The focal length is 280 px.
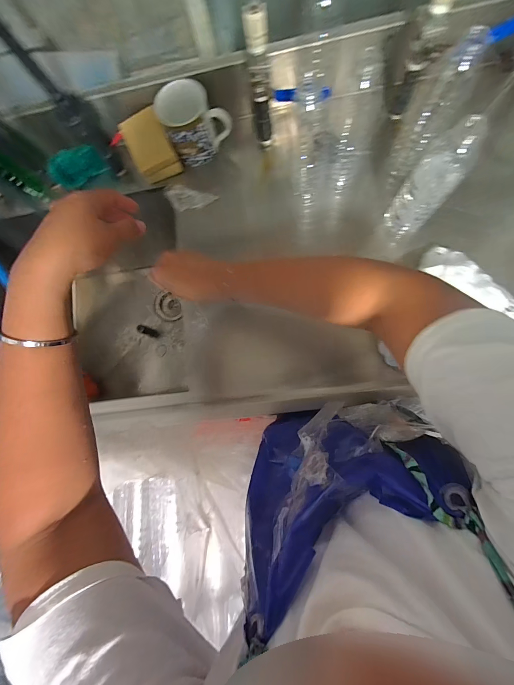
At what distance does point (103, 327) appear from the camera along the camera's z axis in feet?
3.07

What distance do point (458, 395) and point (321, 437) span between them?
0.12 metres

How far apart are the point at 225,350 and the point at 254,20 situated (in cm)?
64.0

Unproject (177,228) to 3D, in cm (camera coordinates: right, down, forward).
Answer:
(-16.2, -23.3, 57.2)

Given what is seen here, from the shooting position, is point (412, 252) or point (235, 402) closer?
point (412, 252)

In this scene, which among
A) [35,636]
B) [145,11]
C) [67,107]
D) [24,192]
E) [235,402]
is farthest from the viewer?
[235,402]

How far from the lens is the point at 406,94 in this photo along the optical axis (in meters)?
0.49

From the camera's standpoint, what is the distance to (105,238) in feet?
0.89

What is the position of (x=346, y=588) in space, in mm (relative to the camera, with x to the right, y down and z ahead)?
(54, 149, 169)

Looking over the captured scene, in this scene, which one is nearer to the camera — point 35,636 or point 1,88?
point 35,636

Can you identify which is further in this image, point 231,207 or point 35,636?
point 231,207

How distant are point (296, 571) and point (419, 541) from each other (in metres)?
0.09

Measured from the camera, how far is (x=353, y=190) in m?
0.56

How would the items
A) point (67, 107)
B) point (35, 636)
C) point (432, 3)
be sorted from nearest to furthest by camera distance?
point (35, 636)
point (432, 3)
point (67, 107)

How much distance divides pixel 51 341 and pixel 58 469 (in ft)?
0.34

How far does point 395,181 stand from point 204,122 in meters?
0.37

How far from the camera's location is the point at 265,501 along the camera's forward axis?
0.938 feet

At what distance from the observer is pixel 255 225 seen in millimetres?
628

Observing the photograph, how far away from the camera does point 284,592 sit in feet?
0.66

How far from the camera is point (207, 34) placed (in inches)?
19.75

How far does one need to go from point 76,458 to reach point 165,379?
0.68m

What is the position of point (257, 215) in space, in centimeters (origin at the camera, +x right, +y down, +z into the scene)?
(0.0, -28.3, 62.2)

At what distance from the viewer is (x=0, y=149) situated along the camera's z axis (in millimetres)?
509
